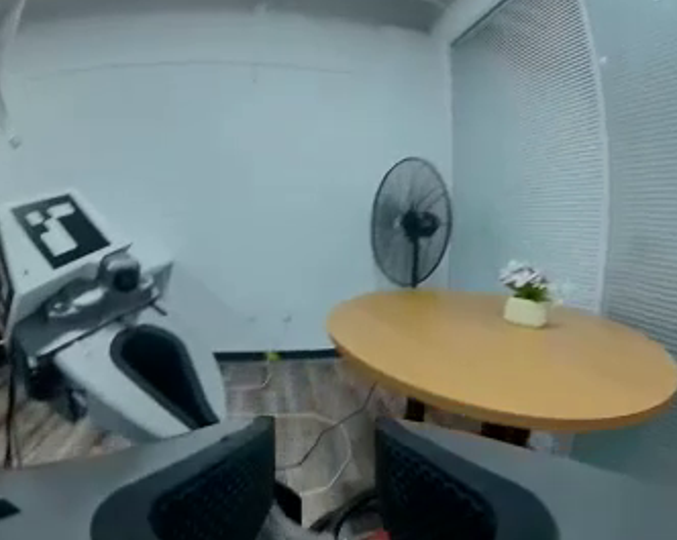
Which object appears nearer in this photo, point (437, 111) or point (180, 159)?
point (180, 159)

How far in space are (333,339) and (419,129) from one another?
1.915 metres

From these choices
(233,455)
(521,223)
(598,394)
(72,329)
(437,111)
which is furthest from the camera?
(437,111)

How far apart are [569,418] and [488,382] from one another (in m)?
0.154

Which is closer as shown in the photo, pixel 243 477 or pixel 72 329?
pixel 243 477

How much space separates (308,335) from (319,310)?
0.656 ft

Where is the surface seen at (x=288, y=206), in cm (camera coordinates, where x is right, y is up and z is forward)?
(-33.4, 42.6, 201.8)

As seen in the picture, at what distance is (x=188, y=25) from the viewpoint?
1691 millimetres

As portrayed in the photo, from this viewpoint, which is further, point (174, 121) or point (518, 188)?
point (174, 121)

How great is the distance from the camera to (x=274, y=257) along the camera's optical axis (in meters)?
2.055

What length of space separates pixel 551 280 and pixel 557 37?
3.705ft

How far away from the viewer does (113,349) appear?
158mm

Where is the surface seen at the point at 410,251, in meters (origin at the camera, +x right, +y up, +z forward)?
(0.450, 0.113, 1.883)

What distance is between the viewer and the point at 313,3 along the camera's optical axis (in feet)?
6.048

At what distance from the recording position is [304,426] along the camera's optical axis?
1.462m

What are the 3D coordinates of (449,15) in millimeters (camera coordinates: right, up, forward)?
(819, 1828, 1773)

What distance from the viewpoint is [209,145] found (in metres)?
1.859

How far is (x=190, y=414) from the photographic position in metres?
0.175

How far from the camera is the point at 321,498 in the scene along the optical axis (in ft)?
3.348

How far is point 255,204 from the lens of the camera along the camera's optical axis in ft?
6.482

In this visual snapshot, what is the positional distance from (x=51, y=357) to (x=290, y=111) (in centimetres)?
213.0

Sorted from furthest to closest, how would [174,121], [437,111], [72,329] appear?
[437,111] → [174,121] → [72,329]

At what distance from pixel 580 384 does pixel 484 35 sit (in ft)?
6.500
